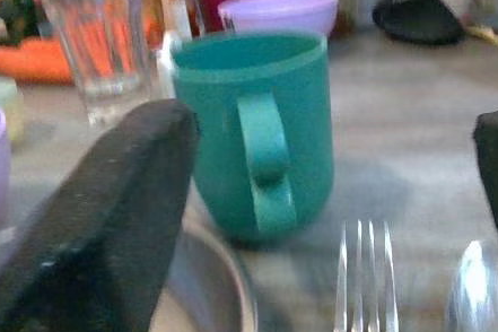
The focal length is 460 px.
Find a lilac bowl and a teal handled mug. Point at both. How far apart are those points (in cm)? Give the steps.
Lilac bowl: pixel (311, 19), depth ≈ 48.2 cm
Teal handled mug: pixel (256, 90), depth ≈ 17.9 cm
Offset across the image ≈ 9.4 cm
Depth offset = 48.2 - 17.9 = 30.3 cm
Distance = sqrt(offset across the image^2 + depth offset^2) = sqrt(9.4^2 + 30.3^2) = 31.7 cm
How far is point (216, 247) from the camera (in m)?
0.17
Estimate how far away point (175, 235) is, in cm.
8.5
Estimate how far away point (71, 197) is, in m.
0.06
